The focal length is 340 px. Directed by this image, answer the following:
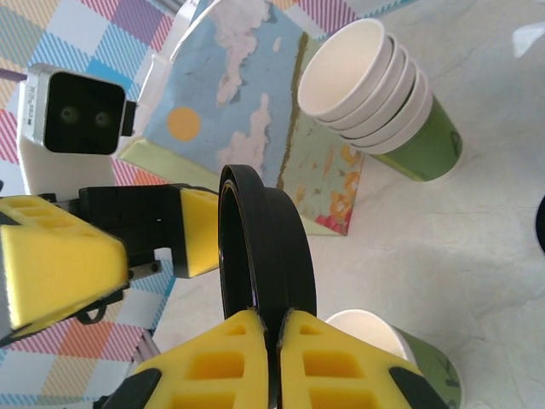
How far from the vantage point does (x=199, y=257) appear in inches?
8.26

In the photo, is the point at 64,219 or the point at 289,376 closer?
the point at 289,376

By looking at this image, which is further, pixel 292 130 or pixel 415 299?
pixel 292 130

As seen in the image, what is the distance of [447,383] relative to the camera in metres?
0.25

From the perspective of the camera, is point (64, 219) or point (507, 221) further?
point (507, 221)

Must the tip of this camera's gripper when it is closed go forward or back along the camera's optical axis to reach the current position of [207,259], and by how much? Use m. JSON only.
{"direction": "forward", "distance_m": 0.113}

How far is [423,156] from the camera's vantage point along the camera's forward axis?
310 mm

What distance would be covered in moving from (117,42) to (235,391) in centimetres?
82.0

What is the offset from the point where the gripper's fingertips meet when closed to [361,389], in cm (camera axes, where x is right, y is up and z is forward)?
(1.5, 0.3, -3.5)

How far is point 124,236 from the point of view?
0.21m

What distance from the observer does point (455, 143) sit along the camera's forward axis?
12.61 inches

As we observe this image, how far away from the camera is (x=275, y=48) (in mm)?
369

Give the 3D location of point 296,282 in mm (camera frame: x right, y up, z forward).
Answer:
(8, -22, 97)

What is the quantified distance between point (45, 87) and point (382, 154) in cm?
25.8

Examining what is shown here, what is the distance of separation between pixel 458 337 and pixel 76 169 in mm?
322

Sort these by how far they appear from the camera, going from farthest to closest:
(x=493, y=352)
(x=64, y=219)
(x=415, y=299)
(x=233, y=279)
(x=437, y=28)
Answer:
(x=437, y=28) → (x=415, y=299) → (x=493, y=352) → (x=233, y=279) → (x=64, y=219)

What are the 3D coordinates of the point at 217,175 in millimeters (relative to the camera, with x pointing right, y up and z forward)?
(-50, 29, 329)

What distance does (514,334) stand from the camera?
0.844 ft

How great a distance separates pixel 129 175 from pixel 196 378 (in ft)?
2.47

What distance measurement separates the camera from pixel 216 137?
1.051 feet

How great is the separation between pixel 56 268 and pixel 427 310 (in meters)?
0.31

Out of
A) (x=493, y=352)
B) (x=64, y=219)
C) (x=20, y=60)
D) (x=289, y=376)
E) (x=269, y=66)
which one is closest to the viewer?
(x=289, y=376)

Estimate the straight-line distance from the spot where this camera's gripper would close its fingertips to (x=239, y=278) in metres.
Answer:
0.08

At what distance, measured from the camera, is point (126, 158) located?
0.35 m

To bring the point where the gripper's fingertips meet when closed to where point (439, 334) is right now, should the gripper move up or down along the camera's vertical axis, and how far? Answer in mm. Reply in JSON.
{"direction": "down", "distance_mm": 81}

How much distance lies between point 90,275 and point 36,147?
116 millimetres

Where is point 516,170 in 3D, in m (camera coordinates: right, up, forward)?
(0.224, 0.031, 0.299)
